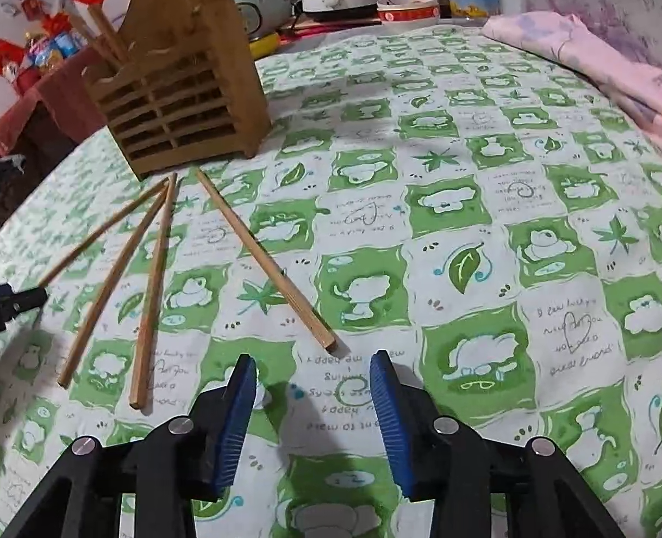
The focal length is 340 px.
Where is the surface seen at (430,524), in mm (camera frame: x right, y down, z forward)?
(34, 82, 82)

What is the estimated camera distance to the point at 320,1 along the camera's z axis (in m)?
0.653

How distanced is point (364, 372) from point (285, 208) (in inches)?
4.56

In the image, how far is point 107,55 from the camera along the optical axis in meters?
0.225

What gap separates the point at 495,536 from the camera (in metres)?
0.071

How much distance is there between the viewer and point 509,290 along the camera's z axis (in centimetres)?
13.0

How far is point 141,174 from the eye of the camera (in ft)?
0.977

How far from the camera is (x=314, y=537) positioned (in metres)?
0.086

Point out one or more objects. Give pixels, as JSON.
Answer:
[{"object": "pink cloth", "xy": [629, 75]}]

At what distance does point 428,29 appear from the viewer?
456mm

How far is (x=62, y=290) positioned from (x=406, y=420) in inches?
10.96

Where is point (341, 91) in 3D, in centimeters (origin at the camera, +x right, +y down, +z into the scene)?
(1.2, -18.8, 31.8)

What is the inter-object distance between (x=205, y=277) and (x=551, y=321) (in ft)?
0.575

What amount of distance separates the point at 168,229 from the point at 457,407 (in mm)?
216

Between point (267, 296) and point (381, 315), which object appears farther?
point (267, 296)

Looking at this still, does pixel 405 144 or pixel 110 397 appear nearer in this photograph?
pixel 110 397

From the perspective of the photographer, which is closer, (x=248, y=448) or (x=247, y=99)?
(x=248, y=448)

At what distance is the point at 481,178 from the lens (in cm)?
18.2
